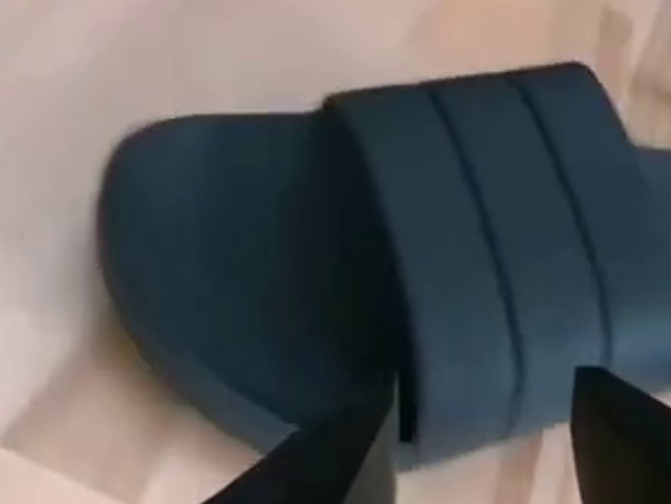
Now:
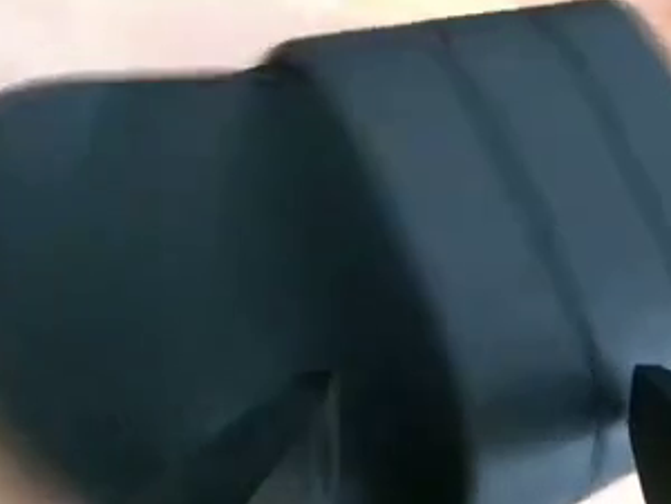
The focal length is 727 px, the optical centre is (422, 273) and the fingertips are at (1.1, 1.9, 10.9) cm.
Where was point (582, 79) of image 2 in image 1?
[542, 133]
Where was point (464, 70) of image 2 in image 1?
[450, 124]
